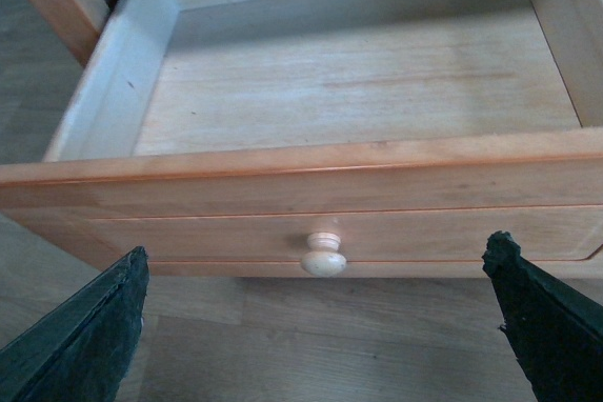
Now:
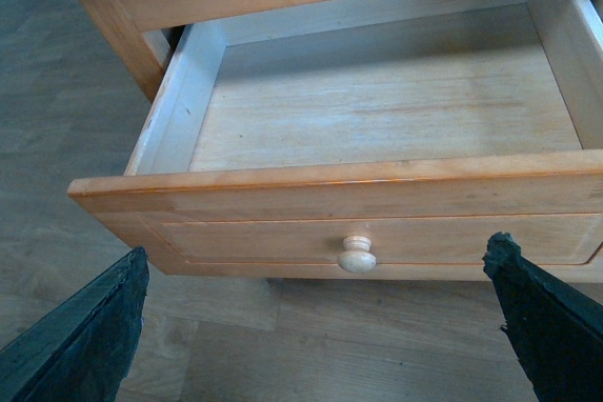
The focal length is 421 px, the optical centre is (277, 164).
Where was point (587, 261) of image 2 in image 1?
[589, 257]
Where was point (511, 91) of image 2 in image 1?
[500, 60]
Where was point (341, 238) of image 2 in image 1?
[304, 235]
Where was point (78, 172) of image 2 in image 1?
[25, 155]
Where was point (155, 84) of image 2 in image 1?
[89, 52]
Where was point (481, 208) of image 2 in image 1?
[474, 200]
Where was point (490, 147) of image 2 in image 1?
[477, 125]
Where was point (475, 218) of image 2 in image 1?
[466, 211]
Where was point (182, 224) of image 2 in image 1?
[111, 221]
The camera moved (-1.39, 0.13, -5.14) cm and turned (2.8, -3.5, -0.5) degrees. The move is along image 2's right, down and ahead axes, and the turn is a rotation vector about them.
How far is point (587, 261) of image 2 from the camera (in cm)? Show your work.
Match in image 1: (589, 257)
Lens distortion: small
Corrected for the turn = (589, 257) rotated by (-2.8, 3.5, 0.5) degrees = (634, 287)
Shift in x = 634 - 587 = 47 px
Pixels from centre = 634 - 277 = 357 px
Depth = (focal length · move right - pixels from centre · move ahead) / shift = (421 · (-1.39) - 357 · (-5.14)) / 47 = (-585.19 - (-1834.98)) / 47 = 1249.79 / 47 = 26.6 cm
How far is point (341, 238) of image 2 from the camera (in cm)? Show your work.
Match in image 1: (304, 235)
Lens distortion: small
Corrected for the turn = (304, 235) rotated by (-2.8, 3.5, 0.5) degrees = (330, 257)
Shift in y = 257 - 238 = 19 px
Pixels from centre = 257 - 164 = 93 px
Depth = (focal length · move down - pixels from centre · move ahead) / shift = (421 · 0.13 - 93 · (-5.14)) / 19 = (54.73 - (-478.02)) / 19 = 532.75 / 19 = 28.0 cm
